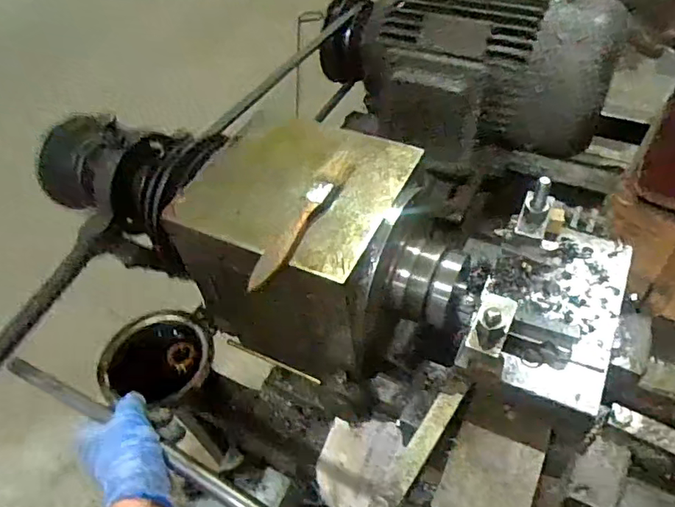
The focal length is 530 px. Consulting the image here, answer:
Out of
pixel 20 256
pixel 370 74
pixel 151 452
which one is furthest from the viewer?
pixel 20 256

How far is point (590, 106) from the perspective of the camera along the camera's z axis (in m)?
0.591

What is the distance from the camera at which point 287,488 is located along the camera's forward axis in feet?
2.071

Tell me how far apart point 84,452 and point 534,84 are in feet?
1.936

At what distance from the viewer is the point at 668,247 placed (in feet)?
1.869

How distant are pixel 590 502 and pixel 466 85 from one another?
42.8 cm

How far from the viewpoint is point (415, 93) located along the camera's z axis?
60.3cm

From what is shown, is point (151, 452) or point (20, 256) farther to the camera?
point (20, 256)

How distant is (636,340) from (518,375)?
152mm

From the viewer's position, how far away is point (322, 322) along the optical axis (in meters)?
0.575

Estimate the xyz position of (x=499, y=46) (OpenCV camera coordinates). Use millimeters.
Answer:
(187, -239, 601)

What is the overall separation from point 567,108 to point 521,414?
1.177 ft

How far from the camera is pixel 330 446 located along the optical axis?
0.585 m

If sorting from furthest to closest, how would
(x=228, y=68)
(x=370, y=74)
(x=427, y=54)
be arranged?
(x=228, y=68) → (x=370, y=74) → (x=427, y=54)

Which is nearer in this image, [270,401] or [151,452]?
[151,452]

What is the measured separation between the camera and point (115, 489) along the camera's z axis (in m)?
0.427

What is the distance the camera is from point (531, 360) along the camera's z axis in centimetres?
42.8

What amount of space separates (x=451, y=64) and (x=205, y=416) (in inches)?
20.39

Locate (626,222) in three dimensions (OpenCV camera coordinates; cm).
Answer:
(32.9, -3.6, 58.9)

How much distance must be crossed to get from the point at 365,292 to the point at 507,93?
0.349 m

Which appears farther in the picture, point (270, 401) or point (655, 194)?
point (270, 401)

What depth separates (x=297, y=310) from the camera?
57.1cm

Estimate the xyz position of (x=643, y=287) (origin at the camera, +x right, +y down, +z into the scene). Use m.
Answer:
(0.375, 0.041, 0.635)
